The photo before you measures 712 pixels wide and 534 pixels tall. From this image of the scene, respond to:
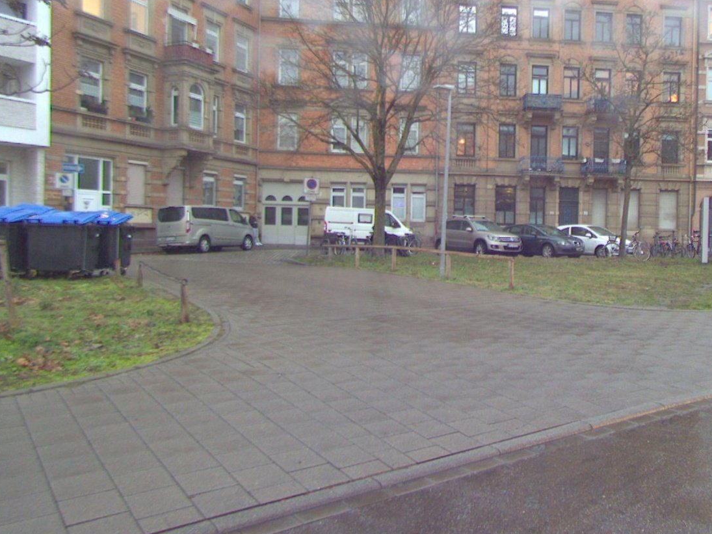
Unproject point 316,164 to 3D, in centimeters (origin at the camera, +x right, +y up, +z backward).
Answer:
(-218, 568, -3763)

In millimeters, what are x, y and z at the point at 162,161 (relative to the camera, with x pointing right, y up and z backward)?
(-8850, 4759, -31334)

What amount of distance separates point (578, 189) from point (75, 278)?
31.1 meters

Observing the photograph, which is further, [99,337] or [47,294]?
[47,294]

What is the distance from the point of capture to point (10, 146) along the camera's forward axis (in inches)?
1032

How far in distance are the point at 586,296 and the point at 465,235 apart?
552 inches

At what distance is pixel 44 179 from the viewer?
86.1 ft

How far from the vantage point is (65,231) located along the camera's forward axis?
14691 millimetres

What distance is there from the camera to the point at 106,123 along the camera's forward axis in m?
28.5

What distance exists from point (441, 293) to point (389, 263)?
6.48 meters

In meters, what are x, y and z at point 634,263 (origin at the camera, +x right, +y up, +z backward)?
(9.69, 0.09, -21.40)

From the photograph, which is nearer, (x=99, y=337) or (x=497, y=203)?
(x=99, y=337)

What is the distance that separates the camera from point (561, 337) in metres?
8.01

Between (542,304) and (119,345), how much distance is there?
21.9ft

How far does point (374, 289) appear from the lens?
13.3 meters

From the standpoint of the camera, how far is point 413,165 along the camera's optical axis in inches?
1476

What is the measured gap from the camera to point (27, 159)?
2650cm

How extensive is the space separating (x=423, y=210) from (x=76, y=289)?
88.2 feet

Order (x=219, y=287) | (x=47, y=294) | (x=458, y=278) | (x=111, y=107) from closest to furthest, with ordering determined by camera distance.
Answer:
1. (x=47, y=294)
2. (x=219, y=287)
3. (x=458, y=278)
4. (x=111, y=107)

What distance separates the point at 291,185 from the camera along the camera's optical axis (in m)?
38.1

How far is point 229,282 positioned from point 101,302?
4.07 meters

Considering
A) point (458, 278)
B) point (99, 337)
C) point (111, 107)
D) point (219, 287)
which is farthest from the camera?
point (111, 107)

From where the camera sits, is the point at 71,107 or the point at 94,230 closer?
the point at 94,230
